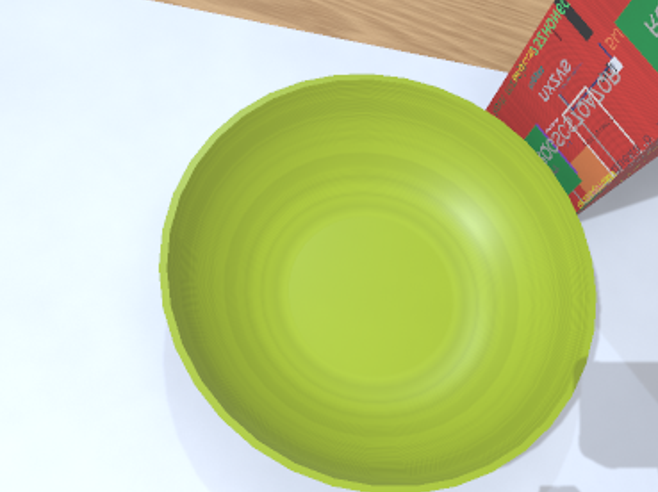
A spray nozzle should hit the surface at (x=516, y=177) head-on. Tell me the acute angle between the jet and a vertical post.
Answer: 55 degrees
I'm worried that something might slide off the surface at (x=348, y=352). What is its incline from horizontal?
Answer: 0 degrees
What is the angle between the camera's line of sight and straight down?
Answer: 24 degrees
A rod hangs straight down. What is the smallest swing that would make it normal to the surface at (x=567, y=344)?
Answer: 60 degrees
